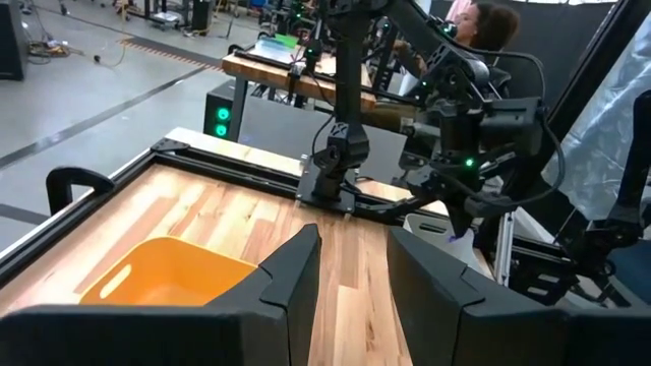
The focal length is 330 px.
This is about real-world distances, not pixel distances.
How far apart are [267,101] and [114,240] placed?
48.54 inches

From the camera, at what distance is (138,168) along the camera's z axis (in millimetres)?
632

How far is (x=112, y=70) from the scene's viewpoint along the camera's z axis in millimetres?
3391

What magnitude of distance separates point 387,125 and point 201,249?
1.605 m

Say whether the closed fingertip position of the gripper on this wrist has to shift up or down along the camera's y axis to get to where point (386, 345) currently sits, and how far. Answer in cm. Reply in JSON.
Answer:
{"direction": "down", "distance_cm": 20.4}

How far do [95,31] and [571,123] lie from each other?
5478mm

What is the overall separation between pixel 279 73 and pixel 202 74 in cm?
284.6

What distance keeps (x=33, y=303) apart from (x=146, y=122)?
262.3 cm

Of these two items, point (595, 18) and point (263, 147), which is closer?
point (263, 147)

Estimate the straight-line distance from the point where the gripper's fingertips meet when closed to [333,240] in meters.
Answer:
0.519

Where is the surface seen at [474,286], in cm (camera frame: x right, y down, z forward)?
(2.9, 2.0, 6.5)

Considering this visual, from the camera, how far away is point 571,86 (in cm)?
55.3

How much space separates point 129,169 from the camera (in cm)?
61.8

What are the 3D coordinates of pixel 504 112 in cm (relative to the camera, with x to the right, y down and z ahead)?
(23.9, -9.9, 44.3)

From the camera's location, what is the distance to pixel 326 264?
0.563 meters

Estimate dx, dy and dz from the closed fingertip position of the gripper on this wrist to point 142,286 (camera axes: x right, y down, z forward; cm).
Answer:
(-23.9, 10.6, 29.6)

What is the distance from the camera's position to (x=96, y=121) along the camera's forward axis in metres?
2.474

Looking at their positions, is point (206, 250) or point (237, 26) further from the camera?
point (237, 26)

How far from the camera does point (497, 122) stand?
44.2 centimetres

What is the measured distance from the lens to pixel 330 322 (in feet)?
1.526

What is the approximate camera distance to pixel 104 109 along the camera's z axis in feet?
8.762

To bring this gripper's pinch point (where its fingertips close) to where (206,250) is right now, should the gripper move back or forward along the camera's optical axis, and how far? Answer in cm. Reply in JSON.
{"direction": "forward", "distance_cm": 30.0}

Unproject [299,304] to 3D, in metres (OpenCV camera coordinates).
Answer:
(-0.006, 0.024, 0.068)

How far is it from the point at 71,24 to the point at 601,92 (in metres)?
5.816

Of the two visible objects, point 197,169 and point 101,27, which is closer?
point 197,169

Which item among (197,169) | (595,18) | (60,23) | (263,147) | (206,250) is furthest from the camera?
(60,23)

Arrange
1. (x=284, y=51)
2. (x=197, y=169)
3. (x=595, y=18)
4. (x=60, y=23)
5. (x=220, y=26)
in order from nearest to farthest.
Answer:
(x=197, y=169)
(x=284, y=51)
(x=595, y=18)
(x=60, y=23)
(x=220, y=26)
